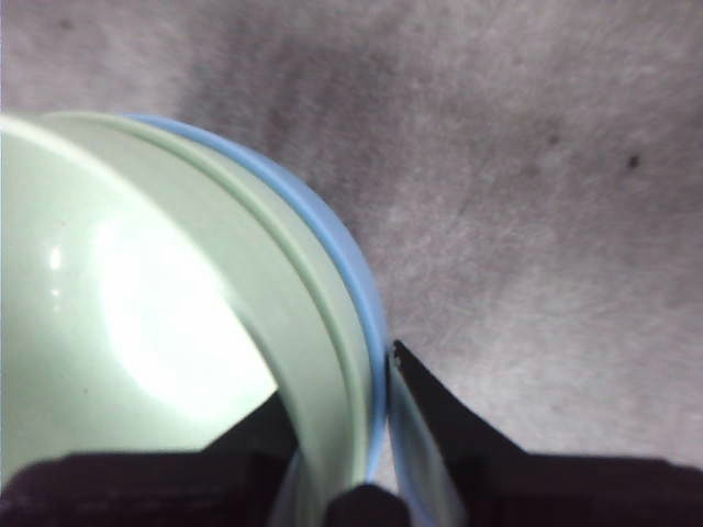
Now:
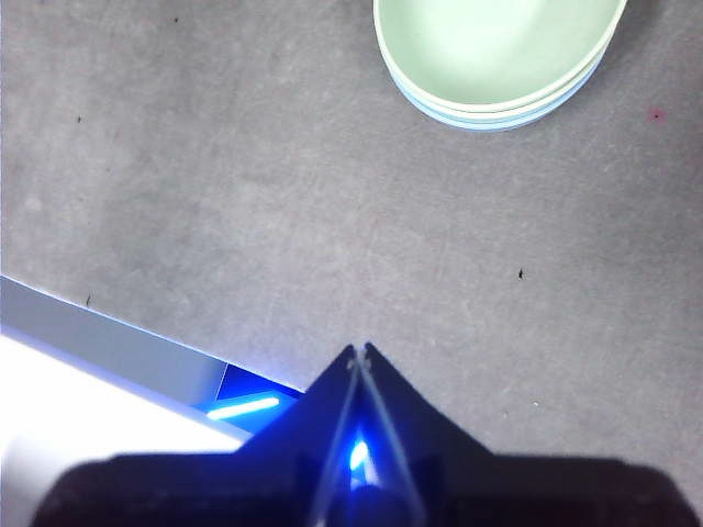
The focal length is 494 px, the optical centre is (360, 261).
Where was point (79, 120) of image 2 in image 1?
out of view
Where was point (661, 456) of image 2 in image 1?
out of view
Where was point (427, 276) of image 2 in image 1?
out of view
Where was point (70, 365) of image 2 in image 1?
out of view
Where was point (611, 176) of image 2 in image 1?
out of view
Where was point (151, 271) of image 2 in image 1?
hidden
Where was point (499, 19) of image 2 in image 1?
out of view
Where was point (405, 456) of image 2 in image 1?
on the gripper
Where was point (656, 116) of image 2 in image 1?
out of view
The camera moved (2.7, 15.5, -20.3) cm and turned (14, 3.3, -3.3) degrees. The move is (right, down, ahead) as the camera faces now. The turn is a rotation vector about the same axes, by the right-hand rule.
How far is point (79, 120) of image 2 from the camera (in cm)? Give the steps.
Match in image 1: out of view, so can't triangulate
Depth ≈ 43.5 cm
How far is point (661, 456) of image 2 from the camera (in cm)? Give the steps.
Match in image 1: out of view, so can't triangulate
Depth ≈ 30.9 cm
